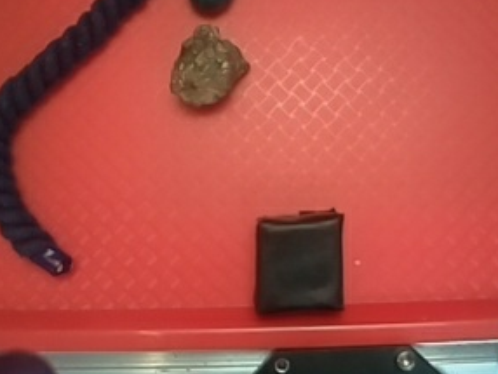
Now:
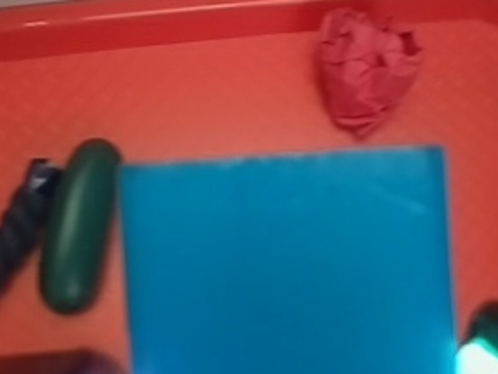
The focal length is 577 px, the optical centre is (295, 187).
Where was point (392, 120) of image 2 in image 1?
out of view
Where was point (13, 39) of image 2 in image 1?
out of view
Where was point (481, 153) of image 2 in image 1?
out of view
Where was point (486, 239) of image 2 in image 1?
out of view
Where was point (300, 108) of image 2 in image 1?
out of view
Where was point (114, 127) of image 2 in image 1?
out of view
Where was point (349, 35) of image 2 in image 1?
out of view
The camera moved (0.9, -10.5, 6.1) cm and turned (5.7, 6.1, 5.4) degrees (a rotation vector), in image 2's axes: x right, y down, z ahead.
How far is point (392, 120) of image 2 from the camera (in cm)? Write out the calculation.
Match in image 1: out of view, so can't triangulate
Estimated depth ≈ 27.3 cm
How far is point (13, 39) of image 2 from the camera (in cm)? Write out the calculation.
Match in image 1: out of view, so can't triangulate
Estimated depth ≈ 24.8 cm
